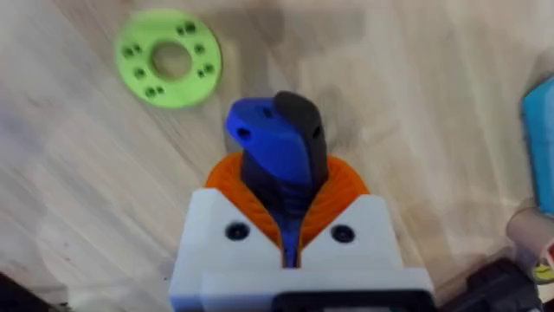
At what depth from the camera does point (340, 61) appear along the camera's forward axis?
12.92 inches

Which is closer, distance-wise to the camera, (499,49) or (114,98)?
(114,98)

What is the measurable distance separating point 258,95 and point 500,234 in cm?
42.1

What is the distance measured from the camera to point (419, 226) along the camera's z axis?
0.436m

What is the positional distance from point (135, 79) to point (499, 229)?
519 mm

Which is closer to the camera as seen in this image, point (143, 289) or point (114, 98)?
point (114, 98)

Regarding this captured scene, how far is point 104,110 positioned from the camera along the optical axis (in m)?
0.302

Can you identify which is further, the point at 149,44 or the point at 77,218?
the point at 77,218

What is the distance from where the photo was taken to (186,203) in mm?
356

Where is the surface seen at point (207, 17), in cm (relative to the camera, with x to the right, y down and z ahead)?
(-6.7, -12.2, 29.0)

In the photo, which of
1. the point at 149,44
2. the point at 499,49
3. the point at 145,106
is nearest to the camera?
the point at 149,44

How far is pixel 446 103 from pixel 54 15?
403 mm

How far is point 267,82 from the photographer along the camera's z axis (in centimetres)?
32.2

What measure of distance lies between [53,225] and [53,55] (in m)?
0.180

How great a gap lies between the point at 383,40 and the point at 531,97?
204 millimetres

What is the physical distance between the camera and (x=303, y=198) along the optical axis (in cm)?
17.2

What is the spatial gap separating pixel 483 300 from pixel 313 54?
439mm

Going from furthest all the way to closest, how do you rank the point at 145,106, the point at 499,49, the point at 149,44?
the point at 499,49 > the point at 145,106 > the point at 149,44

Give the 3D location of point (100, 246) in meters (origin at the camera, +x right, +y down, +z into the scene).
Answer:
(-0.203, 0.107, 0.358)

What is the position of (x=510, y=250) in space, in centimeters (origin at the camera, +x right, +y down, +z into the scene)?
(35.6, 15.4, 49.0)

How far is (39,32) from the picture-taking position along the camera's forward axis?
269mm

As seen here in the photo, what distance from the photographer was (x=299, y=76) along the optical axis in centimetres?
32.6

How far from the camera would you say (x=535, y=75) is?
1.249ft
